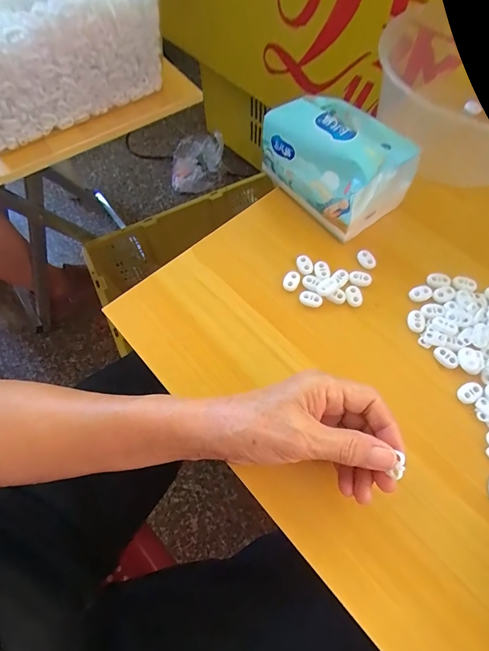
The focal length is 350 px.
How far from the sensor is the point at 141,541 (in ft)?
1.563

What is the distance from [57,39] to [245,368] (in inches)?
15.92

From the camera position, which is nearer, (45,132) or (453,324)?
(453,324)

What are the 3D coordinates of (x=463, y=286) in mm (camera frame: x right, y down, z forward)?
(217, -39, 345)

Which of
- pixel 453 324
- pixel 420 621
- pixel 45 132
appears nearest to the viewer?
pixel 420 621

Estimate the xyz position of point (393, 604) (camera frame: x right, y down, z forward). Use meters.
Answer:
(0.105, 0.196, 0.244)

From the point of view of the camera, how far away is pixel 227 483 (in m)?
0.763

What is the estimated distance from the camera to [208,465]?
0.780 metres

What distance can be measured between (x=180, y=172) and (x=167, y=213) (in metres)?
0.399

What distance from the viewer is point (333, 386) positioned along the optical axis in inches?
9.51

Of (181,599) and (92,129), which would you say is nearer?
(181,599)

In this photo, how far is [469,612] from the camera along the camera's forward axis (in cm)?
23.9

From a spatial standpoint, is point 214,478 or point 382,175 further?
point 214,478

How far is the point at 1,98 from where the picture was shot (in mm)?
385

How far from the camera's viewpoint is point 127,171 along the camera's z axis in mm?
1140

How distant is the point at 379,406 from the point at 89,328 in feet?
2.731

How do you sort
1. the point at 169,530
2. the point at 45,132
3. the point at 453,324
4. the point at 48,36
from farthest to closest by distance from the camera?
1. the point at 169,530
2. the point at 45,132
3. the point at 48,36
4. the point at 453,324

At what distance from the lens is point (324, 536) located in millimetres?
265

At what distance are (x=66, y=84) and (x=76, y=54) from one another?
0.037 meters

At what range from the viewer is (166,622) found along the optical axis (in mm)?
328

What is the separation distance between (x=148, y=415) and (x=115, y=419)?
2.7cm

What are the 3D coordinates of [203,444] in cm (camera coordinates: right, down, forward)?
(-2.9, 8.4, 24.3)

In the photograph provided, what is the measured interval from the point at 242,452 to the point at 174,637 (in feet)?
0.754
